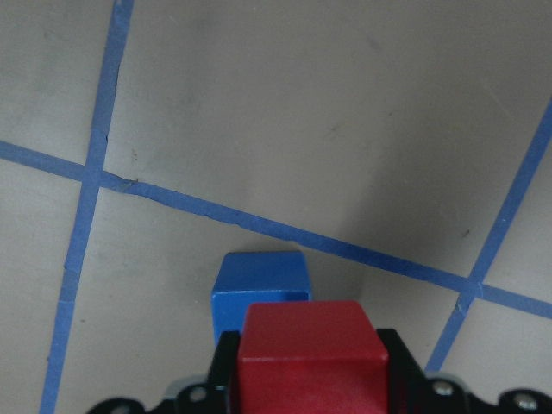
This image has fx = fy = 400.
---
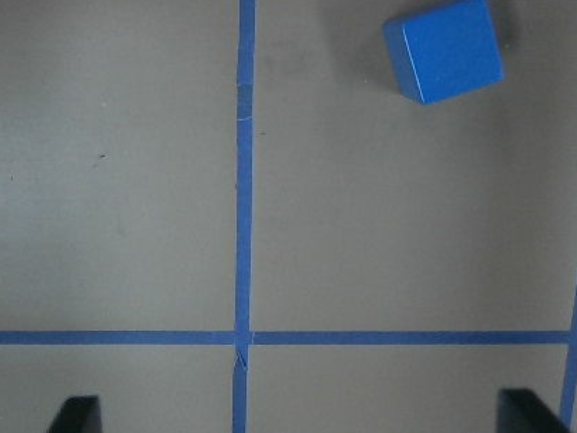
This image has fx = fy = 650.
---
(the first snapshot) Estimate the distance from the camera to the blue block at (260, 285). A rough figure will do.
The blue block at (260, 285) sits 0.20 meters from the camera.
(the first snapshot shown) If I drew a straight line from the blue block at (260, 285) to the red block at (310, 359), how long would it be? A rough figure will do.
The 3D distance between the blue block at (260, 285) and the red block at (310, 359) comes to 0.07 meters.
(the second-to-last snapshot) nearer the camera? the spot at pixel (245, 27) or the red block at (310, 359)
Checking the spot at pixel (245, 27) against the red block at (310, 359), the one with less depth is the red block at (310, 359).
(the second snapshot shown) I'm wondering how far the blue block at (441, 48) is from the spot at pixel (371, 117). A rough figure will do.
The 3D distance between the spot at pixel (371, 117) and the blue block at (441, 48) comes to 0.07 meters.
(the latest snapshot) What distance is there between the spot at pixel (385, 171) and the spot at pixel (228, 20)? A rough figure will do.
The spot at pixel (385, 171) and the spot at pixel (228, 20) sit about 0.14 meters from each other.
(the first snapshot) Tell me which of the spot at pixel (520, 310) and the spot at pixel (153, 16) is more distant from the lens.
As for the spot at pixel (520, 310) and the spot at pixel (153, 16), the farther away is the spot at pixel (520, 310).
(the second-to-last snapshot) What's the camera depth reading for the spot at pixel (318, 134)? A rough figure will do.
The spot at pixel (318, 134) lies at roughly 0.22 meters from the camera.
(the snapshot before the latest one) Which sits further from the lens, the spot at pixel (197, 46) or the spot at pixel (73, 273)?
From the camera's viewpoint, the farther of the spot at pixel (73, 273) and the spot at pixel (197, 46) is the spot at pixel (73, 273).
